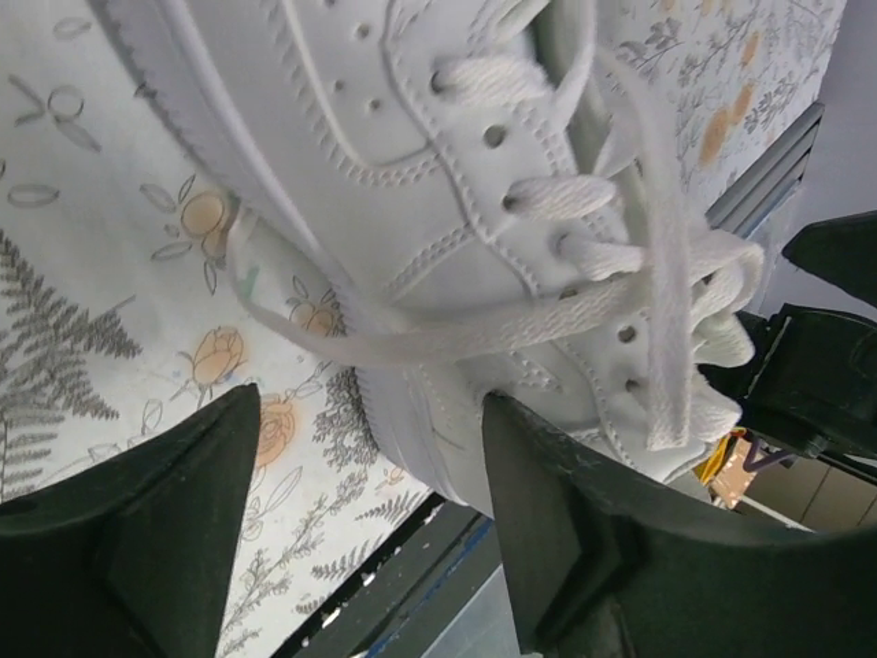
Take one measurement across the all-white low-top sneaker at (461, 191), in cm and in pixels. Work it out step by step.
True size: about 11.7 cm
Edges: (266, 323), (635, 75)
Size in pixels = sqrt((635 - 266)^2 + (323 - 75)^2) = 445 px
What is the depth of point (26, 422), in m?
0.145
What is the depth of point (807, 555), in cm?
4.1
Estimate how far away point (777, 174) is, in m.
0.541
